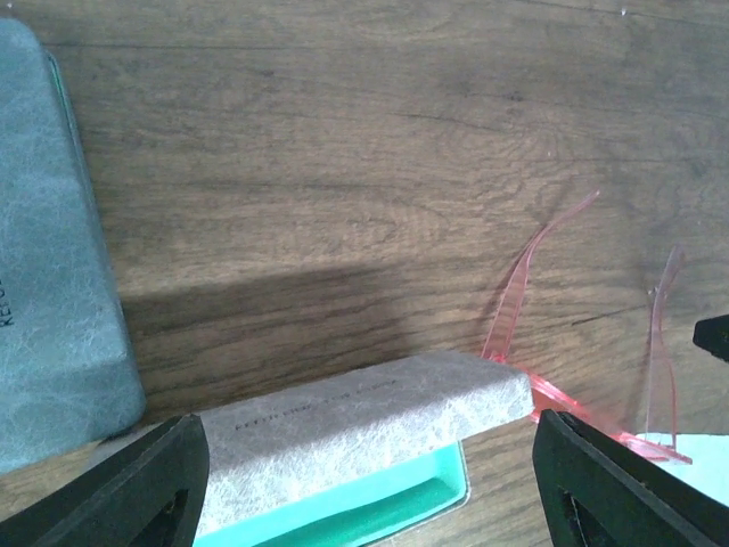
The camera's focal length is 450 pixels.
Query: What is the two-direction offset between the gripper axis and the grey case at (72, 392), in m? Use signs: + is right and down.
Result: (-0.106, 0.032)
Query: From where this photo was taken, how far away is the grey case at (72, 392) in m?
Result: 0.157
